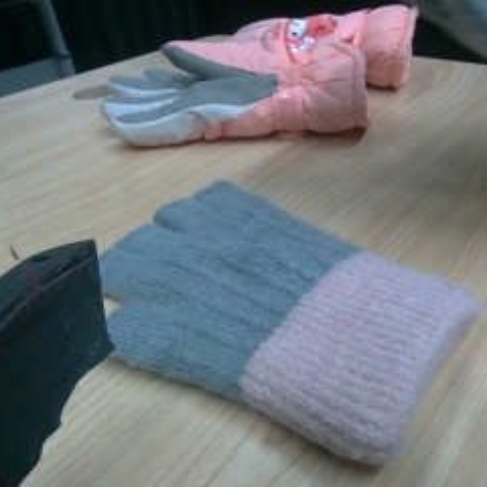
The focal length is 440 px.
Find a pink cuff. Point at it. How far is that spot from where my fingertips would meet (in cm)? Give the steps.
Where the fingertips would meet: pixel (317, 269), depth ≈ 11.2 cm
Pink cuff: pixel (364, 352), depth ≈ 13.9 cm
Forward = object depth - fingertip depth = 13.9 - 11.2 = 2.7 cm
Right of the fingertips ≈ 1.7 cm
Down from the fingertips ≈ 2.8 cm
Total distance = √(forward² + right² + down²) = √(2.7² + 1.7² + 2.8²) = 4.2 cm
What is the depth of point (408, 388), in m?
0.129
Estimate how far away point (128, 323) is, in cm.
17.3
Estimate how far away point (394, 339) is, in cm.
14.2
